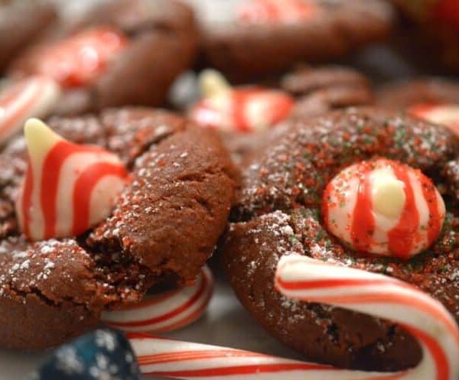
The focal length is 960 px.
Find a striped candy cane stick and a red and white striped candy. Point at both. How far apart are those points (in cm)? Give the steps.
Striped candy cane stick: at (166, 308), depth ≈ 17.9 cm
Red and white striped candy: at (383, 209), depth ≈ 16.6 cm
Difference across the image ≈ 4.3 cm
Depth difference = 17.9 - 16.6 = 1.3 cm
Distance = sqrt(difference across the image^2 + depth difference^2) = sqrt(4.3^2 + 1.3^2) = 4.5 cm
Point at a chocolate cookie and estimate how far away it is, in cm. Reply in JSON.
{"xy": [311, 232], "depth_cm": 17.2}
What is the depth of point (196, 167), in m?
0.176
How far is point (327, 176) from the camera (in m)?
0.179
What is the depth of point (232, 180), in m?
0.179
